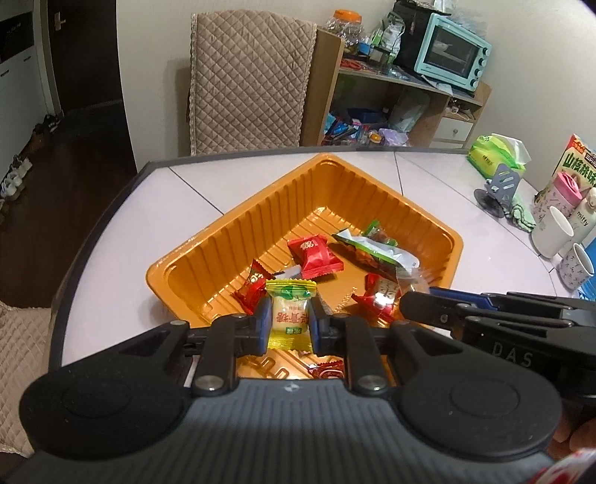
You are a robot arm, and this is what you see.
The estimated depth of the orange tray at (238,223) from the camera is 263 mm.
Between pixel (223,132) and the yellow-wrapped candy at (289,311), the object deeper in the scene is pixel (223,132).
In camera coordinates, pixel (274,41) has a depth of 787 mm.
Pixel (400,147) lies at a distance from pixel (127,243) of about 559 mm.
